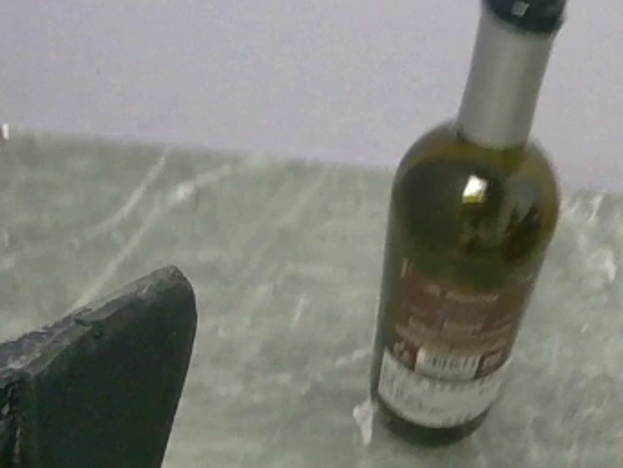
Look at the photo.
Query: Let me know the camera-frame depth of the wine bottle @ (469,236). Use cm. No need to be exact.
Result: 31 cm.
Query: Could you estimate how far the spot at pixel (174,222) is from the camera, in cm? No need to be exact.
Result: 56 cm.
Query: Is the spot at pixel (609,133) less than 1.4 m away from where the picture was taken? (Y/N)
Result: Y.
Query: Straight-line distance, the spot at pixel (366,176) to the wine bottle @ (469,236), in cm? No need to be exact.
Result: 28 cm.
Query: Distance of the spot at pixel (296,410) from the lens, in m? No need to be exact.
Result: 0.47 m.
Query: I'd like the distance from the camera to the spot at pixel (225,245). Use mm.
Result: 545 mm.
